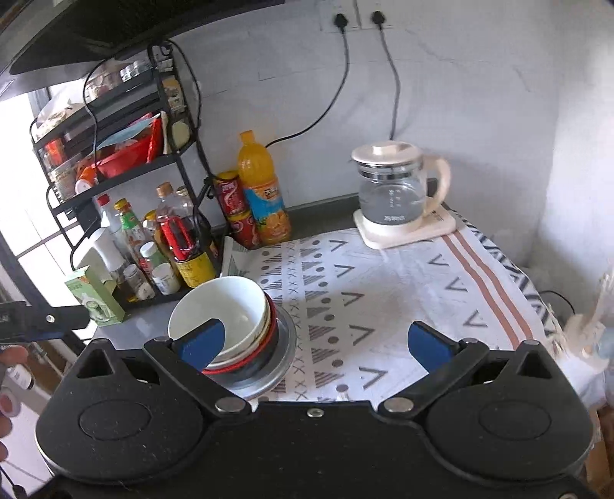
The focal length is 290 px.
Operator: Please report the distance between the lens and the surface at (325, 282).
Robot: 582mm
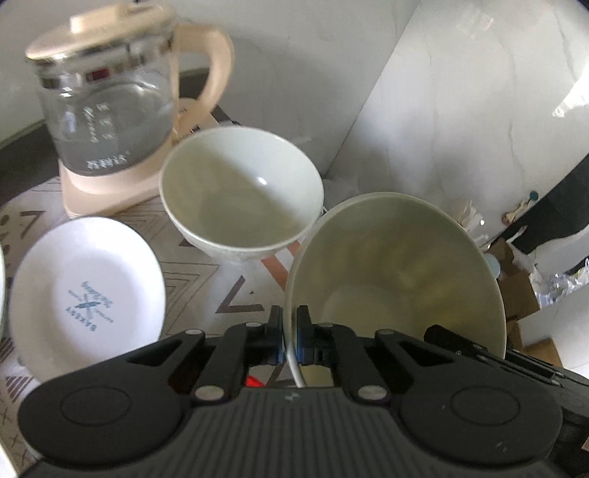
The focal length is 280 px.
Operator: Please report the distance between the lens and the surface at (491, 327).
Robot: 148mm
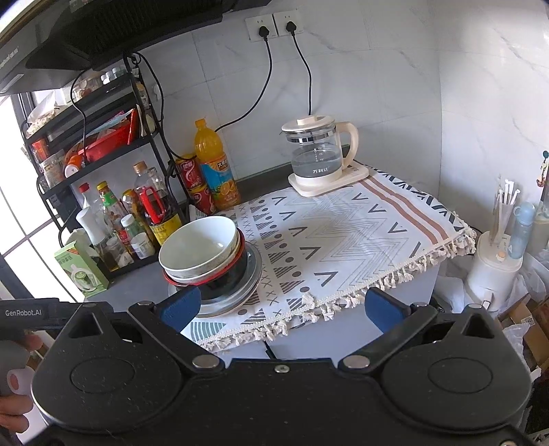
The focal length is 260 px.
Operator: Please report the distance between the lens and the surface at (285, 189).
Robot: 794mm
